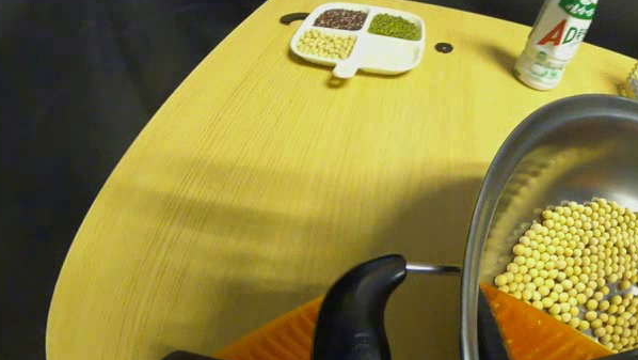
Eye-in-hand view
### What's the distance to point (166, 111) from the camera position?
33.5 centimeters.

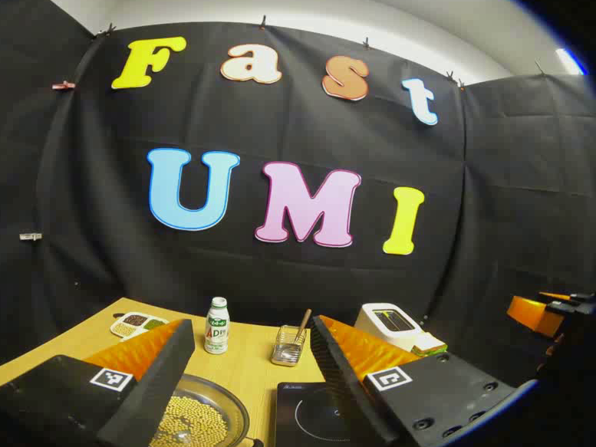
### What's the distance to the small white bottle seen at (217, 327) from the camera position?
56.2 centimeters.

